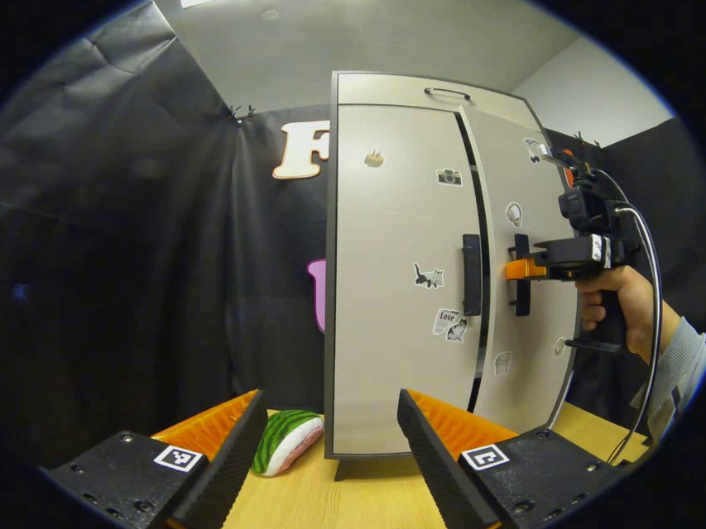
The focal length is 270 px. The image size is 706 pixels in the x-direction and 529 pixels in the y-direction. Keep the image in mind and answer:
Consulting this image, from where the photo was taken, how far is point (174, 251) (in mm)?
554

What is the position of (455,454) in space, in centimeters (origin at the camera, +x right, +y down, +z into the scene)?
(4.2, 8.2, 7.2)

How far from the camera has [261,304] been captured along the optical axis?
0.83 metres

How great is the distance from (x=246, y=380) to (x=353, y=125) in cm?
94.3

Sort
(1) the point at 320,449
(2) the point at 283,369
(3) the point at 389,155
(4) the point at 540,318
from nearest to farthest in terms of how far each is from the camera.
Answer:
(4) the point at 540,318
(3) the point at 389,155
(1) the point at 320,449
(2) the point at 283,369

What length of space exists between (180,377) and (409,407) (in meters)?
0.68

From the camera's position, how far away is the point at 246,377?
81.2 centimetres

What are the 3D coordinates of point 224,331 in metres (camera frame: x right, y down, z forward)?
(-0.439, 0.261, 0.806)

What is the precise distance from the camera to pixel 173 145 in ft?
1.59

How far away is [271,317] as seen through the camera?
2.713ft

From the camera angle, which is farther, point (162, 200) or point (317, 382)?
point (317, 382)

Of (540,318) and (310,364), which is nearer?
(540,318)

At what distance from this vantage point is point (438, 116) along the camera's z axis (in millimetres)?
453

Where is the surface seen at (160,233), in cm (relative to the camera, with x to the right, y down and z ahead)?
(-44.3, -8.9, 49.3)

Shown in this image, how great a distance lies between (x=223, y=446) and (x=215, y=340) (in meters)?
0.80

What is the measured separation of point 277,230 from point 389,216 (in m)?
0.52

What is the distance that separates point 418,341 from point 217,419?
0.37 meters

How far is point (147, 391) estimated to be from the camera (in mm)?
390

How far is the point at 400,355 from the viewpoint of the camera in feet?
1.34

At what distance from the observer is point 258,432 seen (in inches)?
4.27

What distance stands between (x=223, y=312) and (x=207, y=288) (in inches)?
5.15

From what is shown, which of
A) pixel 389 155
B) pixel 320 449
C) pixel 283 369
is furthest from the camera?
pixel 283 369

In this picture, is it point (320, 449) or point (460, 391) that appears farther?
point (320, 449)
